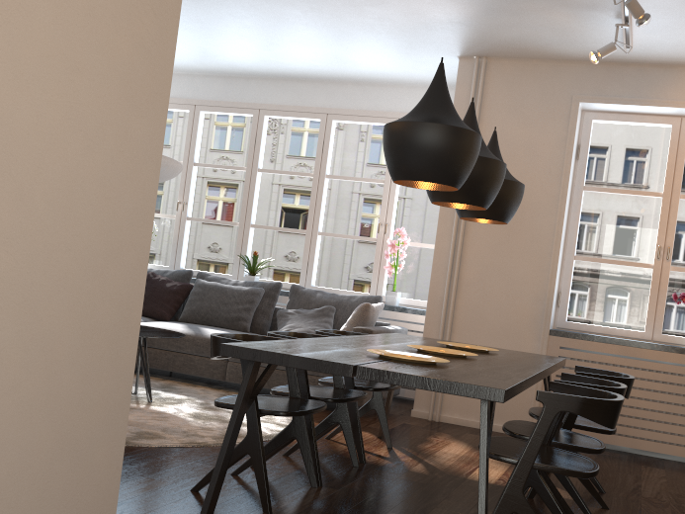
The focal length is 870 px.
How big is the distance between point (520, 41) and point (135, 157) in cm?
498

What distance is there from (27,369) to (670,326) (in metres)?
55.9

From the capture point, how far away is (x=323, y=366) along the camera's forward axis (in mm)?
3173

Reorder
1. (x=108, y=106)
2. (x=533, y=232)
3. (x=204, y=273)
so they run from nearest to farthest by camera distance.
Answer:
(x=108, y=106) < (x=533, y=232) < (x=204, y=273)

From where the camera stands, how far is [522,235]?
6.51m

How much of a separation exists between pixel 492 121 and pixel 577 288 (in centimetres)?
5126

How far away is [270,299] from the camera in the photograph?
749 centimetres

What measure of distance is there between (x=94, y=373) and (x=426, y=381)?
166 centimetres

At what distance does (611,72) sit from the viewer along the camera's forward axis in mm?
6381

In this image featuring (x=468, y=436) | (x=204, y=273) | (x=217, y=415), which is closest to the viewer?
(x=217, y=415)

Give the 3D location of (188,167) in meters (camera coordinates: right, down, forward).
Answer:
(-1.50, -0.87, 8.54)

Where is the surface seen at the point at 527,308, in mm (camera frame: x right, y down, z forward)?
(1370, 386, 6462)

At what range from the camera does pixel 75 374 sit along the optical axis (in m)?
1.52

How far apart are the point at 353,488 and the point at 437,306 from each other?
275 centimetres

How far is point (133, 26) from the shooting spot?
62.1 inches

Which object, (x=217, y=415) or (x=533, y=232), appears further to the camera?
(x=533, y=232)

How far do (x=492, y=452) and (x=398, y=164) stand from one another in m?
1.19

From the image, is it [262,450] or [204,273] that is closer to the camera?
[262,450]

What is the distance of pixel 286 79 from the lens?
325 inches

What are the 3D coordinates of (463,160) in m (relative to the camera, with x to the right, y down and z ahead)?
(0.48, -0.39, 3.52)

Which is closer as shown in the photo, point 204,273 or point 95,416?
point 95,416

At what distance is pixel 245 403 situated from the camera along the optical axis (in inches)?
134

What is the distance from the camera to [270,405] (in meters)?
3.72
